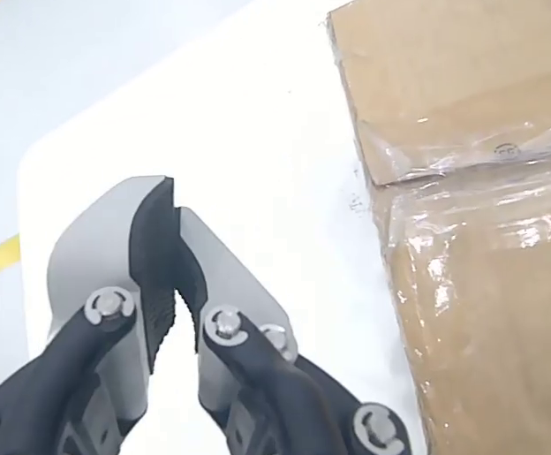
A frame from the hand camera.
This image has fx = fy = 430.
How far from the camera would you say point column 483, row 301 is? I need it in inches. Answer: 7.9 inches
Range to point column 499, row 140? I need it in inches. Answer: 8.5 inches
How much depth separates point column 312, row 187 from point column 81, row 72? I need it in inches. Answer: 41.2 inches
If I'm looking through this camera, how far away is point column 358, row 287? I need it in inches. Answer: 14.8 inches
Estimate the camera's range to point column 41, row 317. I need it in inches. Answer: 18.1 inches
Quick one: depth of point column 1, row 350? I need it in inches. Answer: 48.6 inches
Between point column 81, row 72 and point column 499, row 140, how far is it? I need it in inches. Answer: 62.4 inches
